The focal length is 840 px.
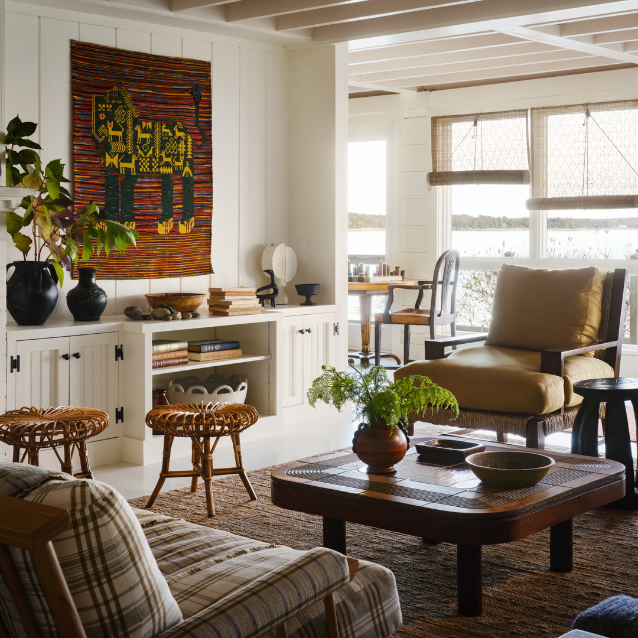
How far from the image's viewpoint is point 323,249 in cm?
578

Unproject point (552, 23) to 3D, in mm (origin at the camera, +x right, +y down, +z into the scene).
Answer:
(1448, -1832, 5215)

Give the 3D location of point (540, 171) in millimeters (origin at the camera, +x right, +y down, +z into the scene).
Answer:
(1915, -1276, 7285)

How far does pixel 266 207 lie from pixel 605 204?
9.68 ft

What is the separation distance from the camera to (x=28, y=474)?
4.64 ft

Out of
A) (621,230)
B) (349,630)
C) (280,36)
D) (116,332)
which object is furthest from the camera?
(621,230)

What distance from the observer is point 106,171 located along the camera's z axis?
15.9ft

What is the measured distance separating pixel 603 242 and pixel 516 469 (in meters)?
4.97

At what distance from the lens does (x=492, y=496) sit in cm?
254

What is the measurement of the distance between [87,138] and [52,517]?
3922 mm

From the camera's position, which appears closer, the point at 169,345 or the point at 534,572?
the point at 534,572

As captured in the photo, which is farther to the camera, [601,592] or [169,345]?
[169,345]

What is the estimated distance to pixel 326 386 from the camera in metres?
2.78

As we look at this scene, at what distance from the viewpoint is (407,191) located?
8148 millimetres

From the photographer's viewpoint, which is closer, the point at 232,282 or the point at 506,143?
the point at 232,282

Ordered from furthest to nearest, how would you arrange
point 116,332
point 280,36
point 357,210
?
point 357,210 → point 280,36 → point 116,332

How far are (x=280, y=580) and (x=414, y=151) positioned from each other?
22.6ft

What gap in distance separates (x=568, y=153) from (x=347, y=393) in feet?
16.7

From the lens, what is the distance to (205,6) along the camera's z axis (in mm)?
4711

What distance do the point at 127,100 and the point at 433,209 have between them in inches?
149

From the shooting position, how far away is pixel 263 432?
514 cm

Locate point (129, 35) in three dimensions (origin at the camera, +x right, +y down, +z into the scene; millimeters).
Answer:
(-1113, -1668, 4945)

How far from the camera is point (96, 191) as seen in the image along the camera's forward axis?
4820mm
